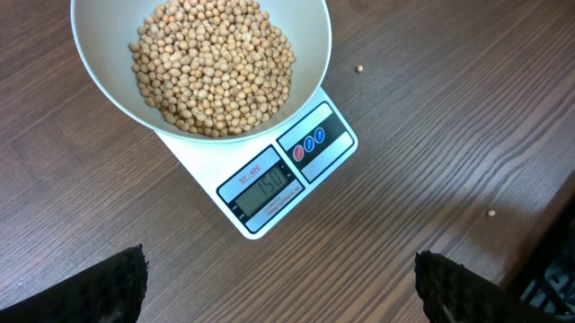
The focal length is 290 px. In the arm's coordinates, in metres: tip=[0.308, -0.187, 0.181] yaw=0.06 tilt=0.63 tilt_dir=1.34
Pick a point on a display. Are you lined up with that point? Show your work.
Display: pixel (272, 182)
Spot straight below the gripper: (248, 225)
Error right in the image ≈ 0.022 m
Error up in the image ≈ 0.040 m
Image right, in the arm's axes = (cos(yaw), sin(yaw)) = (cos(0.06), sin(0.06)) = (0.998, 0.060)
Image up, in the arm's axes = (-sin(yaw), cos(yaw)) = (-0.060, 0.998)
Move = error right × image right + error up × image up = 0.022 × (0.998, 0.060) + 0.040 × (-0.060, 0.998) = (0.020, 0.041) m
Target = tip + move = (0.308, -0.187) + (0.020, 0.041) = (0.328, -0.146) m
Distance to move = √(0.020² + 0.041²) = 0.046 m
Lined up (within 0.02 m)? 0.046 ≥ 0.02, so no
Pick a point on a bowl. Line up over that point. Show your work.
Bowl: pixel (106, 19)
Spot straight below the gripper: (248, 225)
Error right in the image ≈ -0.106 m
Error up in the image ≈ 0.146 m
Image right, in the arm's axes = (cos(yaw), sin(yaw)) = (cos(0.06), sin(0.06)) = (0.998, 0.060)
Image up, in the arm's axes = (-sin(yaw), cos(yaw)) = (-0.060, 0.998)
Move = error right × image right + error up × image up = -0.106 × (0.998, 0.060) + 0.146 × (-0.060, 0.998) = (-0.115, 0.139) m
Target = tip + move = (0.308, -0.187) + (-0.115, 0.139) = (0.193, -0.048) m
Distance to move = √((-0.115)² + 0.139²) = 0.180 m
Already lined up (within 0.02 m)? 0.180 ≥ 0.02, so no
